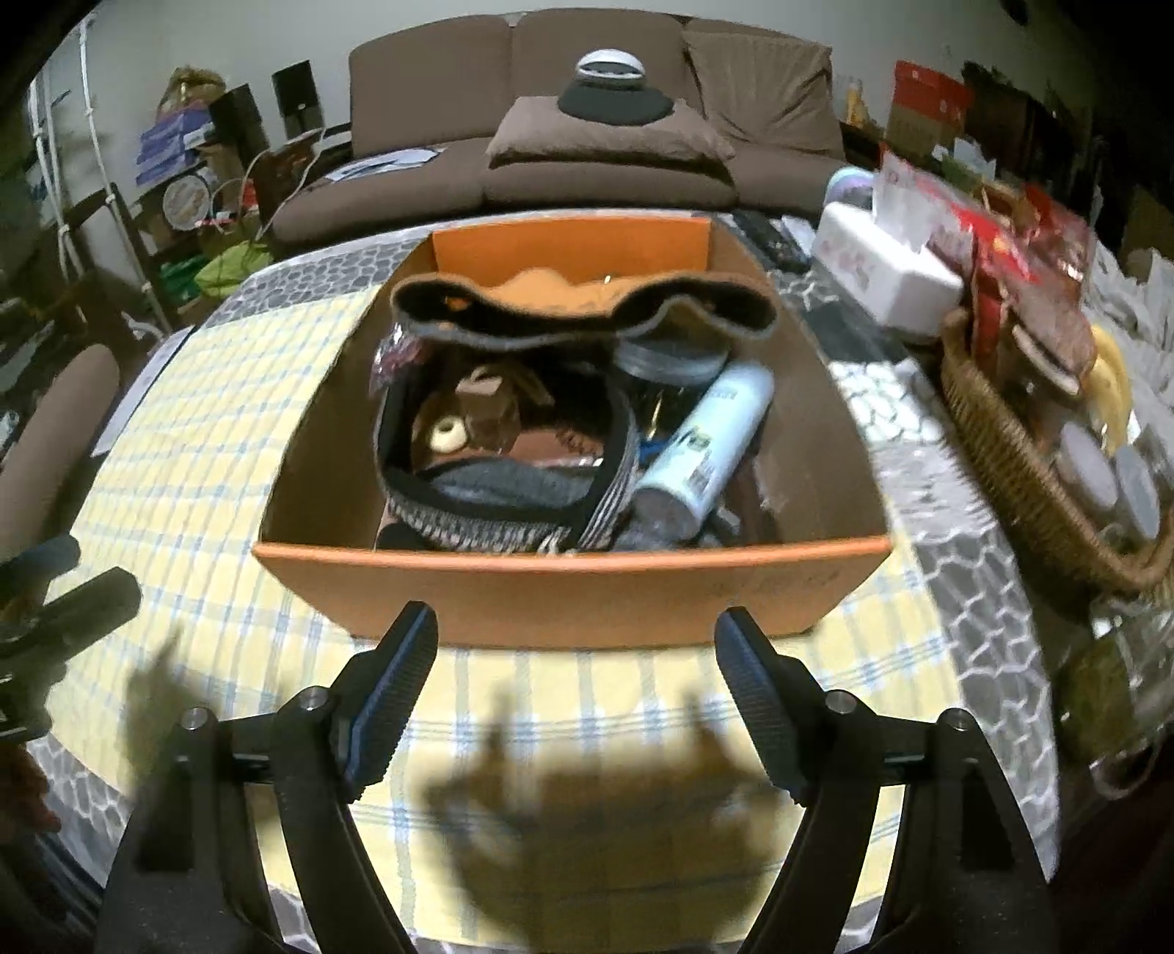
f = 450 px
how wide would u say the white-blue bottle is 32 millimeters.
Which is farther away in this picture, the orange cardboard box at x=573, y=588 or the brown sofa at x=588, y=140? The brown sofa.
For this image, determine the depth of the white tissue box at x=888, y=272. 313 millimeters.
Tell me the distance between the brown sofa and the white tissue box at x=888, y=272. 767 millimeters.
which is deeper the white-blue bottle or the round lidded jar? The round lidded jar.
